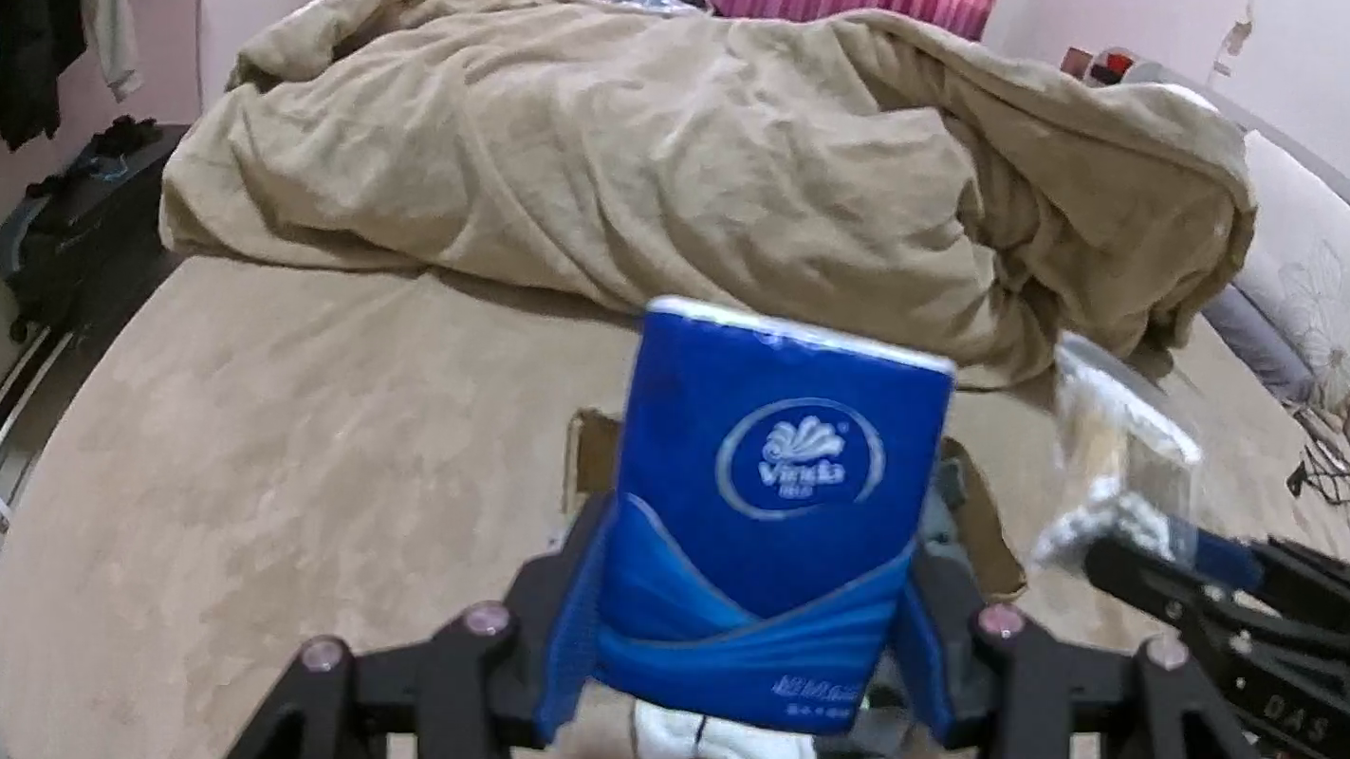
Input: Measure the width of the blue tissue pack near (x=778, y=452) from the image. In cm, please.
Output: 5.2 centimeters.
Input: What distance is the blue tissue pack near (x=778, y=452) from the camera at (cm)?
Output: 9.3 centimeters.
